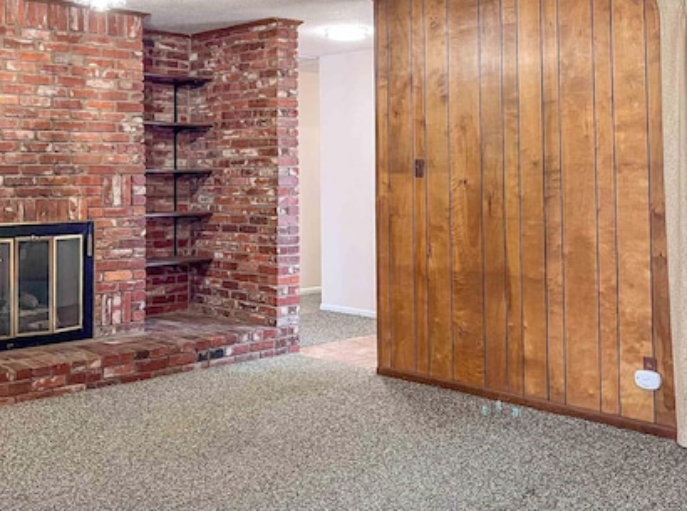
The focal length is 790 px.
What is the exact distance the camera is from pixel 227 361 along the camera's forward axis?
5.02 meters

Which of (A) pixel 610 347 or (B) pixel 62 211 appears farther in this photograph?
(B) pixel 62 211

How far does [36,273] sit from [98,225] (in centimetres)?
50

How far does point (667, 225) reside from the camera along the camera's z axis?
3.51 metres

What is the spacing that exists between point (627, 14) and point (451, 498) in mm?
2299

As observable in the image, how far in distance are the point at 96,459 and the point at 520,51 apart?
110 inches

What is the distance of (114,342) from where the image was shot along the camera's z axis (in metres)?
4.77

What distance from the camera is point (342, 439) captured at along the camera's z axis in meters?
3.53

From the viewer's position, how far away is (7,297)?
14.7 ft

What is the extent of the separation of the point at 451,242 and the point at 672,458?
1.54 m

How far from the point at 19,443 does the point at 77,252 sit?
158 cm

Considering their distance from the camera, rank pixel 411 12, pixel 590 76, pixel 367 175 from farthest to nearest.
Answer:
pixel 367 175 → pixel 411 12 → pixel 590 76

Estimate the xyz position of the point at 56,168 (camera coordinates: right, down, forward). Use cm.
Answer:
(-174, -53, 466)

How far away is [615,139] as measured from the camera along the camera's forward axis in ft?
12.3

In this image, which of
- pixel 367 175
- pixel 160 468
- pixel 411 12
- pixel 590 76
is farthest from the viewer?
pixel 367 175

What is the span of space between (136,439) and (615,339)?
2.24m

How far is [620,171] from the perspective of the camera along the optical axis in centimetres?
373

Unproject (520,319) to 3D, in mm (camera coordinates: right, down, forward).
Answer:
(897, 321, 4131)

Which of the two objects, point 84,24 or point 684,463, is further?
point 84,24

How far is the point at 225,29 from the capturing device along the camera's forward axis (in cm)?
558

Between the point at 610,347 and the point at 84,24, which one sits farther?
the point at 84,24

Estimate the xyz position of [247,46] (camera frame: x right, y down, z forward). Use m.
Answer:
(-0.68, -1.48, 5.48)

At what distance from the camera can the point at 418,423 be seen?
12.5ft
